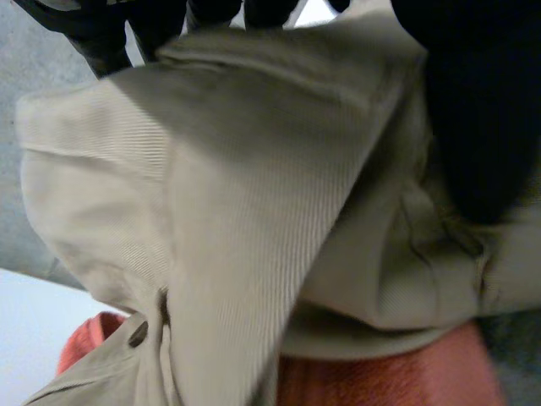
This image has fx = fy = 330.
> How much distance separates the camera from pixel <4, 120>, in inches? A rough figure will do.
Roughly 15 inches.
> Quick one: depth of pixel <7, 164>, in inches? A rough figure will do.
Roughly 15 inches.
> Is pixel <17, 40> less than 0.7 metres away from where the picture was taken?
Yes.
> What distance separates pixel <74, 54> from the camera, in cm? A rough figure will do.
Roughly 39 centimetres.
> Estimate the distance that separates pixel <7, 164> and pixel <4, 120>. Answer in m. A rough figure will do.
Roughly 0.05 metres.
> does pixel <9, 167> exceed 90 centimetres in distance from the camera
No.
